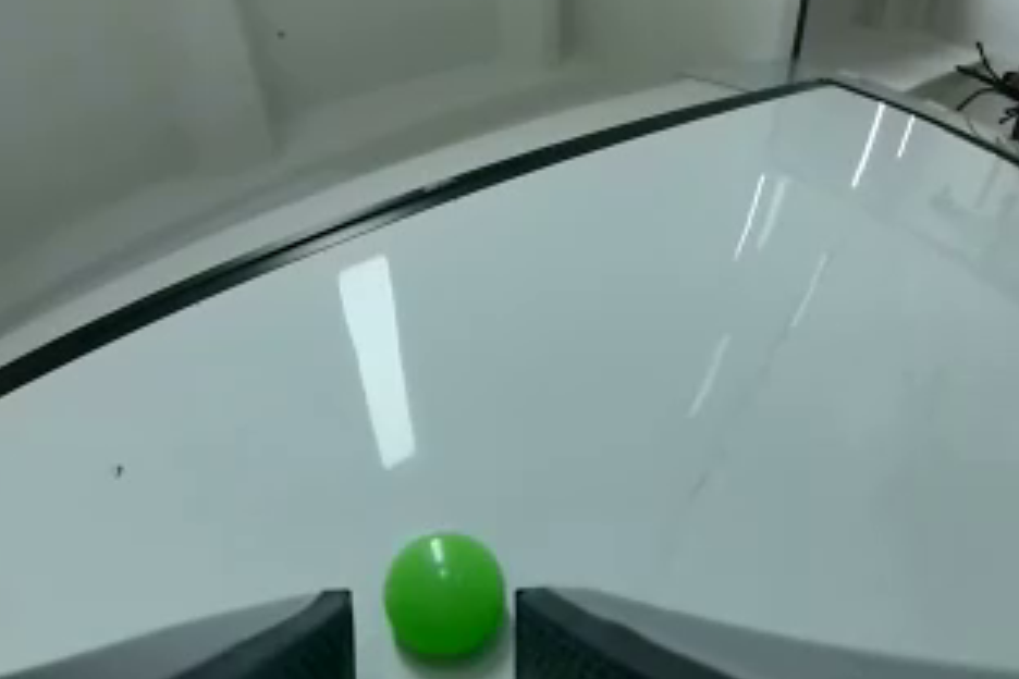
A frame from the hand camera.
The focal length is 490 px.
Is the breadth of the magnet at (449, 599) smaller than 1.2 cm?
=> Nope.
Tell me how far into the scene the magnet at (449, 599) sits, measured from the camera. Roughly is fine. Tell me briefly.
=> The depth of the magnet at (449, 599) is 11 cm.
